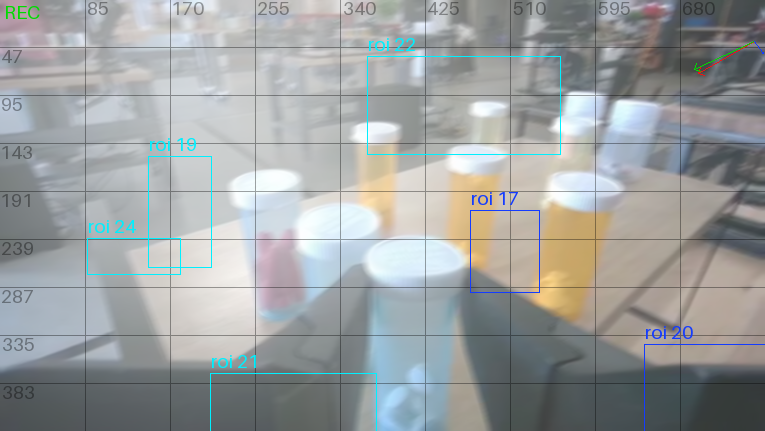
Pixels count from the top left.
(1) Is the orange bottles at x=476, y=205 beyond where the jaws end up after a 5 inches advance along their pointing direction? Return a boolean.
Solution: False
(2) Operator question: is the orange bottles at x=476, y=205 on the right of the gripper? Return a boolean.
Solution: True
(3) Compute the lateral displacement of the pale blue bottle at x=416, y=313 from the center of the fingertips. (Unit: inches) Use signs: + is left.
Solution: +0.1
